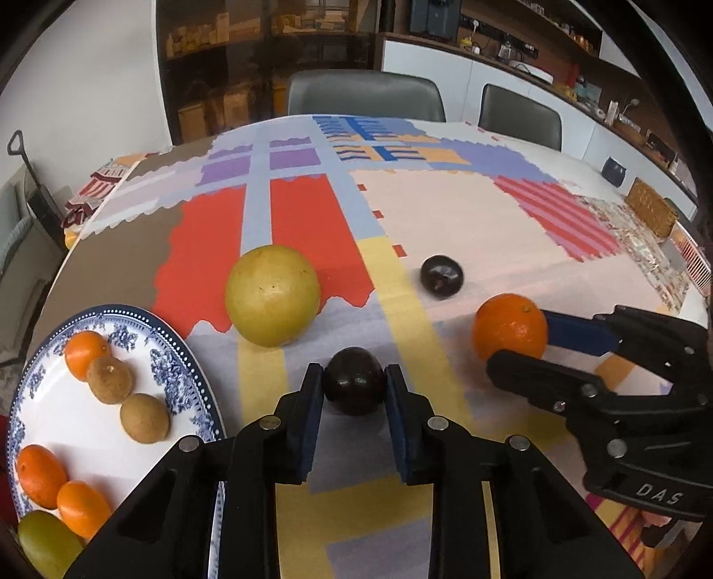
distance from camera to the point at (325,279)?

6.8 in

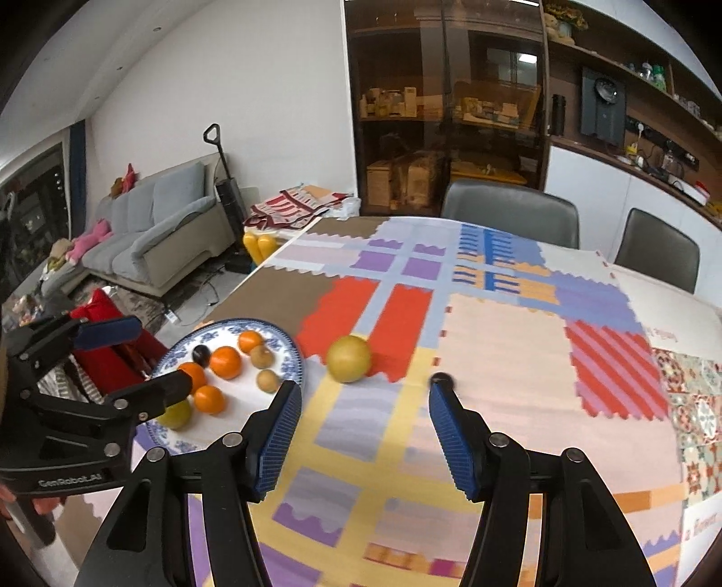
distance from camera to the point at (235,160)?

64.8 in

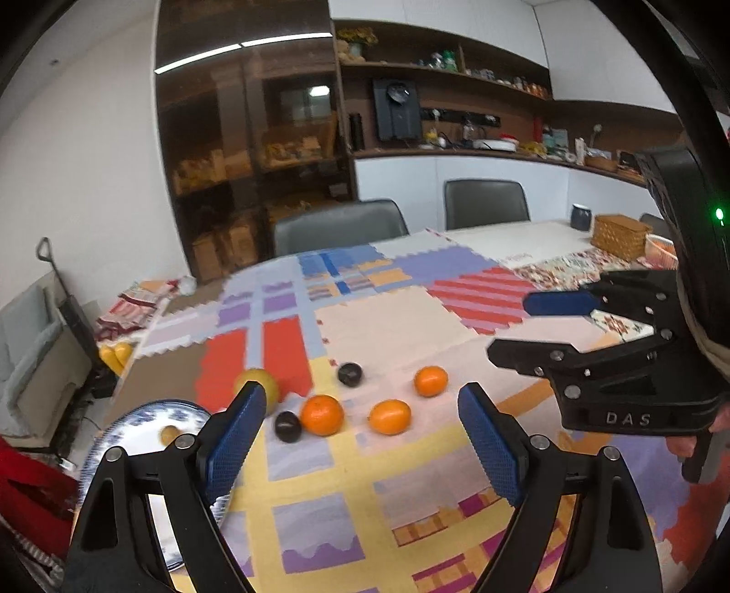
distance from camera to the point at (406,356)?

12.9 in

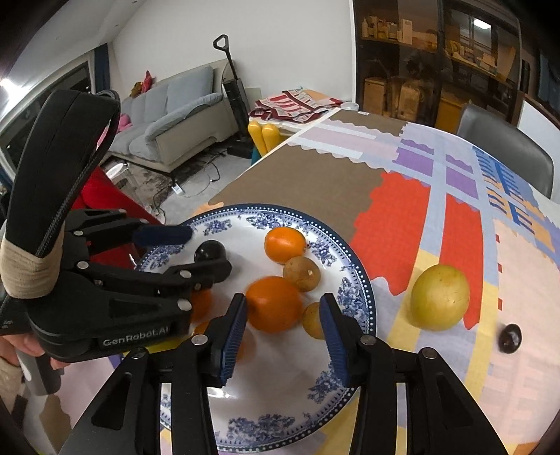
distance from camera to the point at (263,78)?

53.6 in

